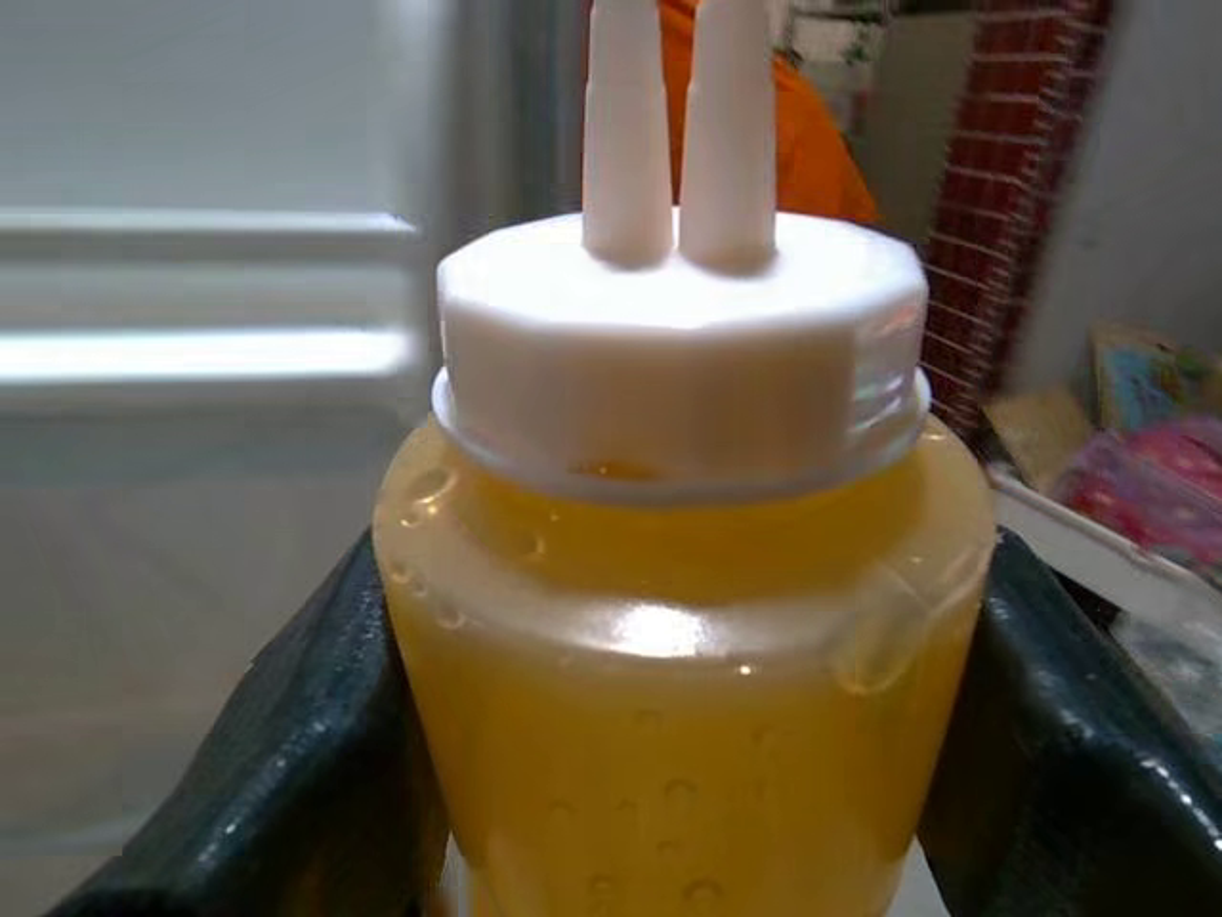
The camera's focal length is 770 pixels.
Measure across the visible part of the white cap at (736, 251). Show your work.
True size ≈ 3.9 cm
Opposite edges: (459, 251), (911, 251)
Apparent size = 911 - 459 = 452 px
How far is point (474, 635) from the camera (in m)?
0.057
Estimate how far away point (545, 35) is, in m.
0.261
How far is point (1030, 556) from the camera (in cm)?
6.9
